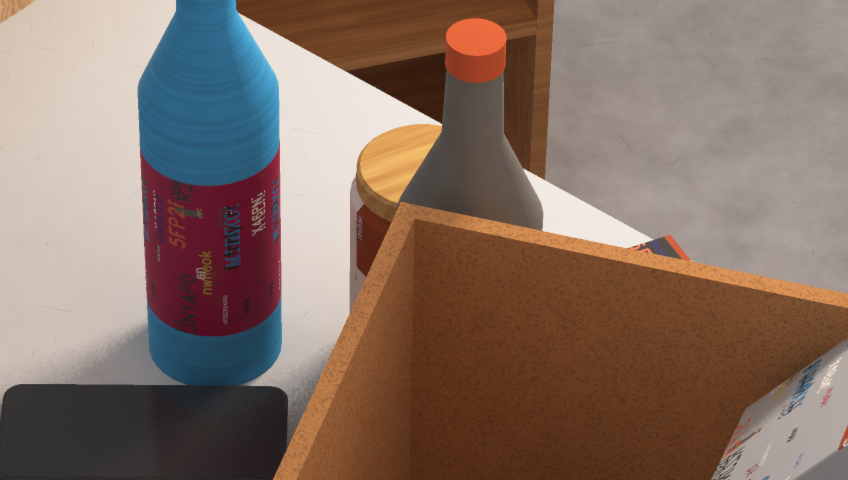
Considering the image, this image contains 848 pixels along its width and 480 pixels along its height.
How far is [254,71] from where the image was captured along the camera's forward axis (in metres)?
1.89

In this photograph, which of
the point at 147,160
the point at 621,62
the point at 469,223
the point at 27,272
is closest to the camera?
the point at 469,223

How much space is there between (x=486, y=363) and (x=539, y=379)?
1.12 inches

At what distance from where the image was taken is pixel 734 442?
1.73m

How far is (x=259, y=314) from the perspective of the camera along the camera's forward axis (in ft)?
6.52

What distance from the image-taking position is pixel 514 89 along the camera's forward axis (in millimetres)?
3279

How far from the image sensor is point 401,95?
3422 mm

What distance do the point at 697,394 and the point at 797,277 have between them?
4.808 feet

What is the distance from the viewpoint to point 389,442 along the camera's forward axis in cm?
183.8

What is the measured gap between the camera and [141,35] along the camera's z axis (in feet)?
7.39

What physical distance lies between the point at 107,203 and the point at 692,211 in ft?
4.18

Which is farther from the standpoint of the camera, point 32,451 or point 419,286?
point 32,451

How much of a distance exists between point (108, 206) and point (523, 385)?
0.39 m

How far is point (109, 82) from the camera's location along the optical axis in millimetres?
2215

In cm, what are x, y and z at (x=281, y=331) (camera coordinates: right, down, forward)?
(-8.1, 5.2, 203.2)

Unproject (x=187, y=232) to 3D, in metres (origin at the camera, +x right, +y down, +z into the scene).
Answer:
(-0.128, -0.004, 1.936)

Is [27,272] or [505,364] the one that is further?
[27,272]
